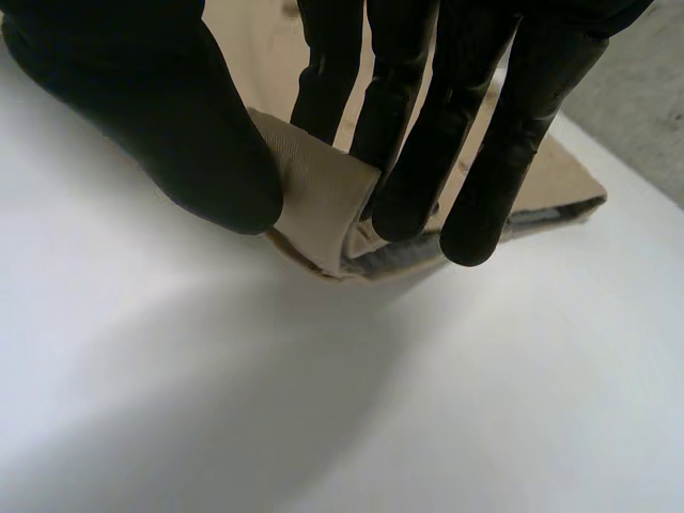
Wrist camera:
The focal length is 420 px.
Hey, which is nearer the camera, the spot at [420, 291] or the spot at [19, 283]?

The spot at [19, 283].

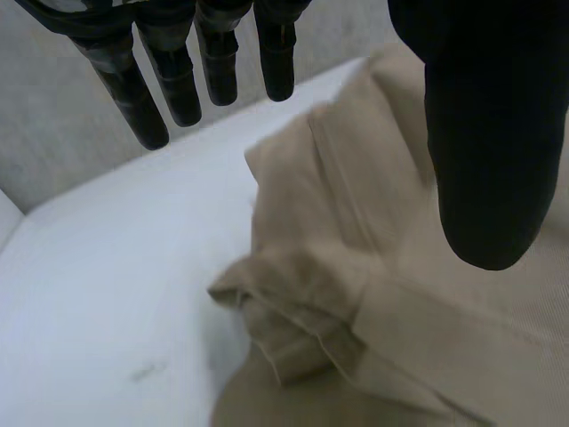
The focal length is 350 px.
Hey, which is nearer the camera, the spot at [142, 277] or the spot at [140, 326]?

The spot at [140, 326].

